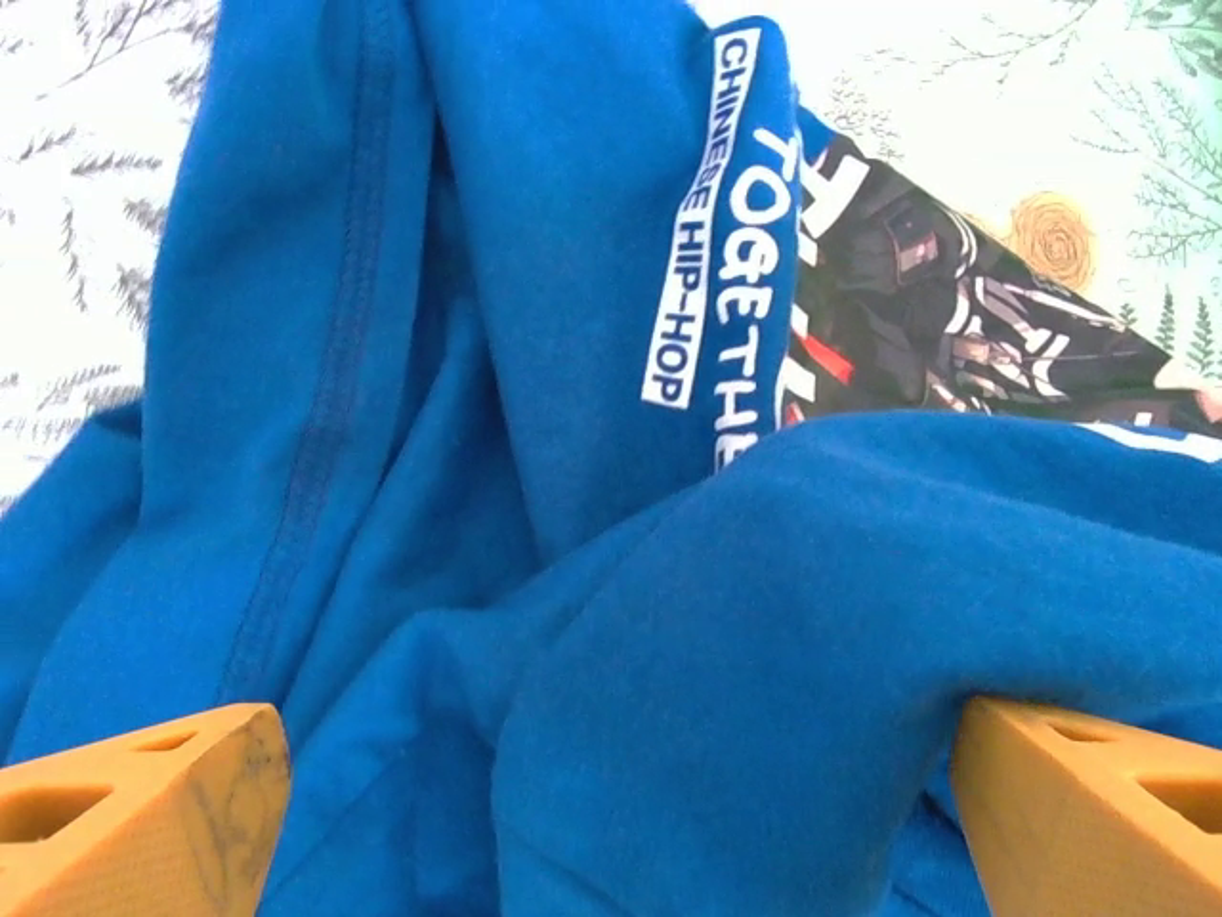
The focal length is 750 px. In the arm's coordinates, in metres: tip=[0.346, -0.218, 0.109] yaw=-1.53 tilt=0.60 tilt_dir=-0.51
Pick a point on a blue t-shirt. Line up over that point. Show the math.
Blue t-shirt: pixel (600, 648)
Going straight down, the gripper lands at: (562, 690)
Error right in the picture ≈ 0.005 m
Error up in the picture ≈ 0.007 m
Picture right, in the arm's axes = (cos(yaw), sin(yaw)) = (cos(-1.53), sin(-1.53)) = (0.041, -0.999)
Picture up, in the arm's axes = (-sin(yaw), cos(yaw)) = (0.999, 0.041)
Move = error right × picture right + error up × picture up = 0.005 × (0.041, -0.999) + 0.007 × (0.999, 0.041) = (0.007, -0.005) m
New position = tip + move = (0.346, -0.218) + (0.007, -0.005) = (0.353, -0.223) m
Distance to move = √(0.007² + (-0.005)²) = 0.009 m
Lined up to begin with (within 0.02 m)? 0.009 < 0.02, so yes
